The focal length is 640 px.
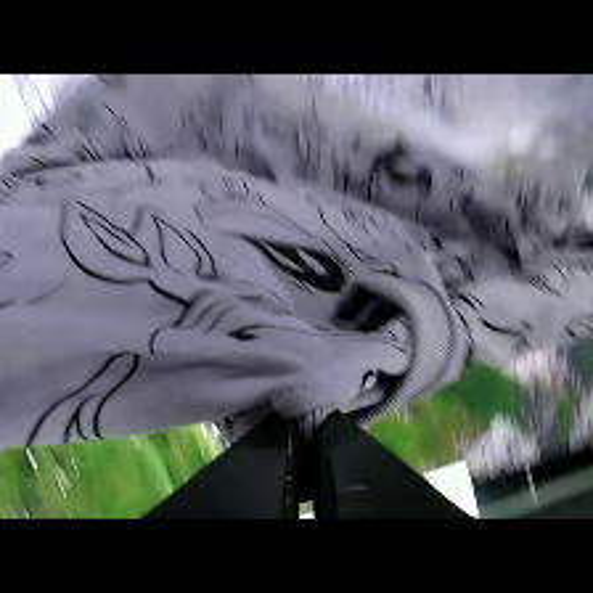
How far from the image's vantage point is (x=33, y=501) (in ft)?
1.47
